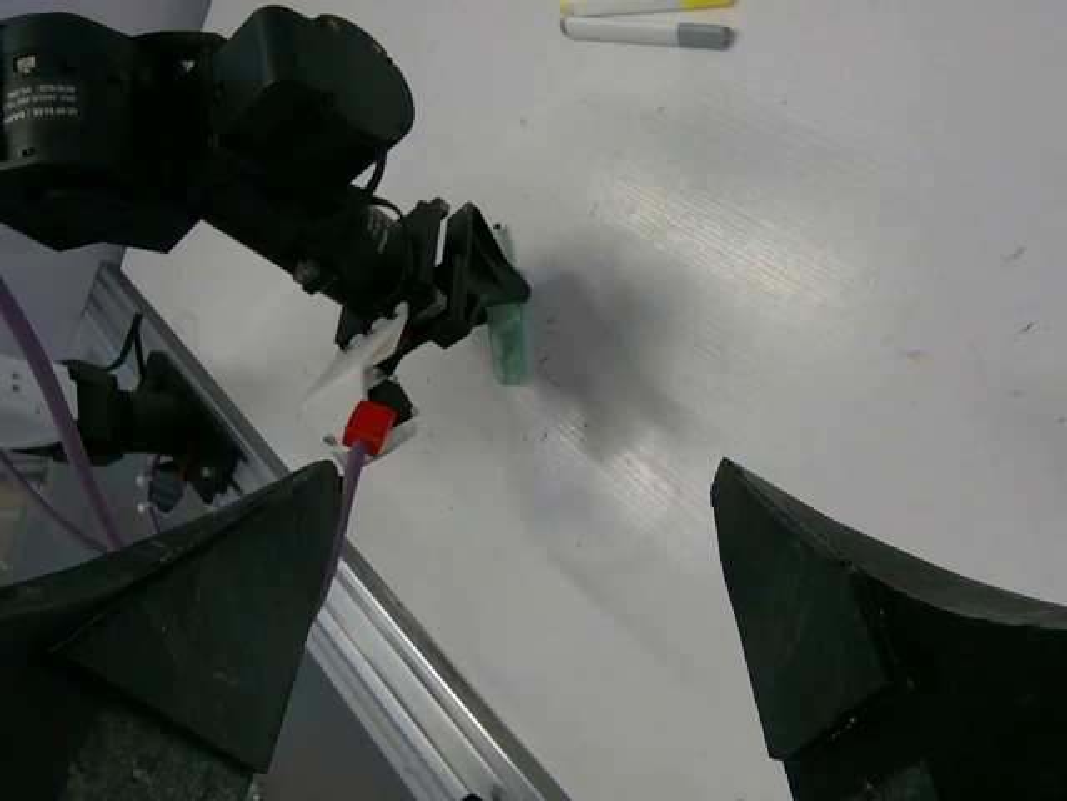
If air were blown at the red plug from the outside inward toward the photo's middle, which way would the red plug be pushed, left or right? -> right
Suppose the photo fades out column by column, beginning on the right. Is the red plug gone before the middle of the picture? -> no
